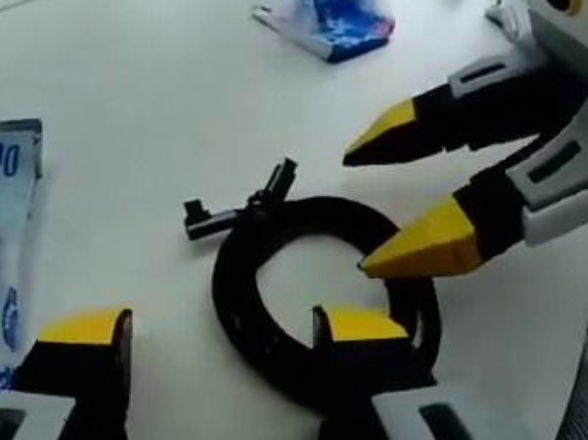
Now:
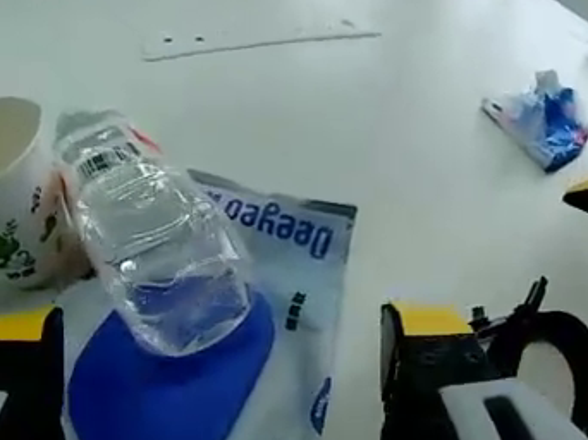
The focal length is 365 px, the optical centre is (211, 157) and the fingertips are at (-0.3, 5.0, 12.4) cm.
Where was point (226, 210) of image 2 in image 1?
out of view
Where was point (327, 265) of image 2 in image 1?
[17, 180]
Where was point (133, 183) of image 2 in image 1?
out of view
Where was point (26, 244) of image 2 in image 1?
out of view
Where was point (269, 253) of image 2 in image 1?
out of view
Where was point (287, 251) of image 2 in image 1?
out of view
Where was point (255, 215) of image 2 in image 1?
out of view
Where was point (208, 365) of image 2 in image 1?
out of view
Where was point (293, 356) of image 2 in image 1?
out of view
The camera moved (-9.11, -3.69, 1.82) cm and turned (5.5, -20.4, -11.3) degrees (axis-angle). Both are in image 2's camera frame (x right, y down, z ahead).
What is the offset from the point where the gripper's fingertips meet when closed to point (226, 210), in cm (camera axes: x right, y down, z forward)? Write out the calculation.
Match in image 1: out of view, so can't triangulate
Depth ≈ 18.9 cm
Right of the camera = (x − centre x) × depth / focal length = (226 − 211) × 18.9 / 365 = 0.8 cm
Down from the camera = (y − centre y) × depth / focal length = (210 − 157) × 18.9 / 365 = 2.7 cm
Offset = (right, down, depth) − fingertips = (0.8, 2.7, 18.9) − (-0.3, 5.0, 12.4) = (1.1, -2.3, 6.5) cm
Between the fingers? no
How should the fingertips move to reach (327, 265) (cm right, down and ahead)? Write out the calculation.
Match in image 1: (17, 180)
Lens distortion: too large to triangulate
Depth ≈ 16.6 cm
Right of the camera ≈ 5.7 cm
Down from the camera ≈ 5.2 cm
Offset = (right, down, depth) − fingertips = (5.7, 5.2, 16.6) − (-0.3, 5.0, 12.4) = (6.0, 0.2, 4.2) cm
Between the fingers? no
